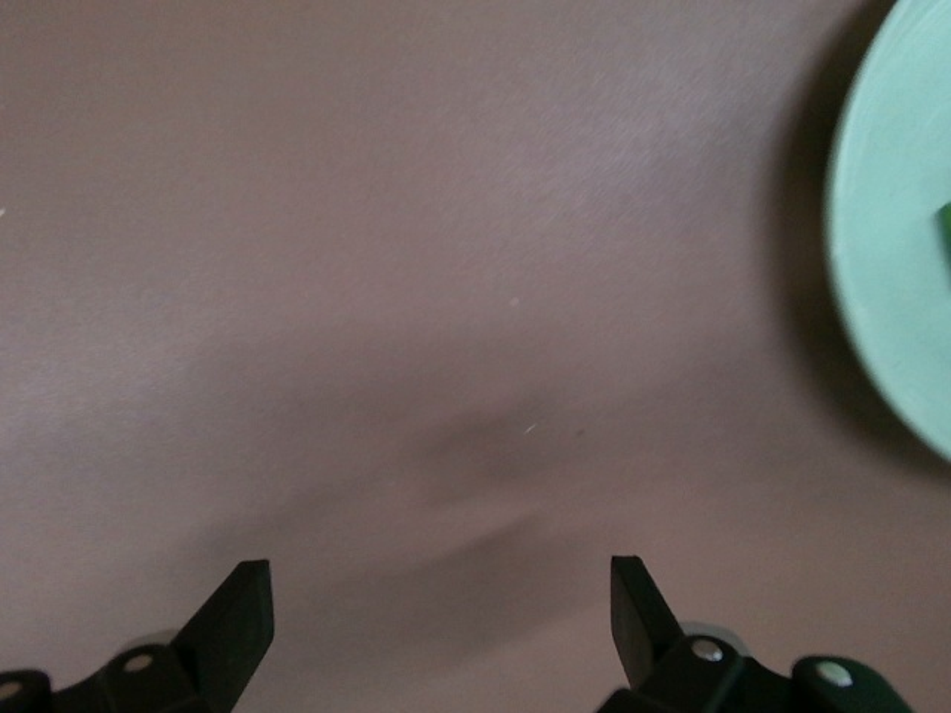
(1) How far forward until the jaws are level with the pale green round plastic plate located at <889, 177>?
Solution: 4.0 cm.
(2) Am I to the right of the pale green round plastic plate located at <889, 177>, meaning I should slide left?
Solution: No.
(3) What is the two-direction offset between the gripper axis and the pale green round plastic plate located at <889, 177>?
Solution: 14.9 cm right, 11.7 cm up.
